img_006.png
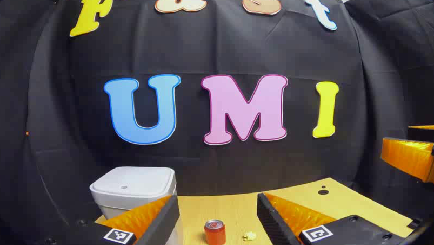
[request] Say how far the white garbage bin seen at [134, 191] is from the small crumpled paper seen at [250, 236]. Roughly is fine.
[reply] roughly 41cm
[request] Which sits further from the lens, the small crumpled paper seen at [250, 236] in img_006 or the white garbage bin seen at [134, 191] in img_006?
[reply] the small crumpled paper
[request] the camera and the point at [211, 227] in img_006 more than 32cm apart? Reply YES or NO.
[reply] YES
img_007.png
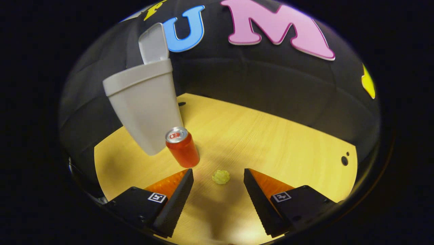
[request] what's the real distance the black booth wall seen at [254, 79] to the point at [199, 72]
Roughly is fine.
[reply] roughly 28cm
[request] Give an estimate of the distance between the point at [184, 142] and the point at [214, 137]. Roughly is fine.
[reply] roughly 17cm
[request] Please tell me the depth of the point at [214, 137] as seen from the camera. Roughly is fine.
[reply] roughly 36cm
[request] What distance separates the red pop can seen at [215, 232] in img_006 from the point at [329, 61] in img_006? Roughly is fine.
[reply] roughly 94cm
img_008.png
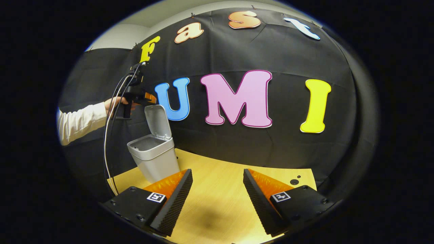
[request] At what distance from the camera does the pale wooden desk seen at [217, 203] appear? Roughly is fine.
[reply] roughly 40cm
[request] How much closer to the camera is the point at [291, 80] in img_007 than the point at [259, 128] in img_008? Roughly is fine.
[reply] 24cm
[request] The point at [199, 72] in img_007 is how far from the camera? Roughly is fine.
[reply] roughly 49cm
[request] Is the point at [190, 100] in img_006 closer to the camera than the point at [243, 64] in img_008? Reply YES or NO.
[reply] NO
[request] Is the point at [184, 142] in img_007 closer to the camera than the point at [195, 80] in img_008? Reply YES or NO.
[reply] YES
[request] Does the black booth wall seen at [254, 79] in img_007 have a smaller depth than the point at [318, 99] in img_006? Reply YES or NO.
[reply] YES
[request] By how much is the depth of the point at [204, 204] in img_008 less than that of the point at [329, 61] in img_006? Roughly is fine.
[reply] 29cm
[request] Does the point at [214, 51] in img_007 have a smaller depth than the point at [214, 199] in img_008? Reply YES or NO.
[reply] YES
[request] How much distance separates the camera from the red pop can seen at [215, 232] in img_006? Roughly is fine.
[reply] roughly 41cm
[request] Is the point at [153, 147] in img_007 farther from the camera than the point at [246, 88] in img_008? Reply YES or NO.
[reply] NO
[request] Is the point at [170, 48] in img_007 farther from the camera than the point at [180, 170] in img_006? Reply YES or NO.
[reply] NO
